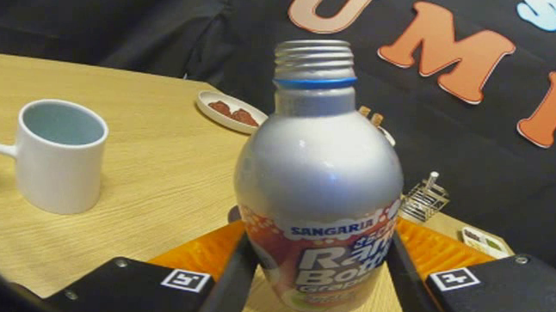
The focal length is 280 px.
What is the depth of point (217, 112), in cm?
54.8
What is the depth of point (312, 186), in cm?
8.4
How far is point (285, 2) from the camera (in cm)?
94.1
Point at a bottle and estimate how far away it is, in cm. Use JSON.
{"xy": [319, 171], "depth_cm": 8.5}
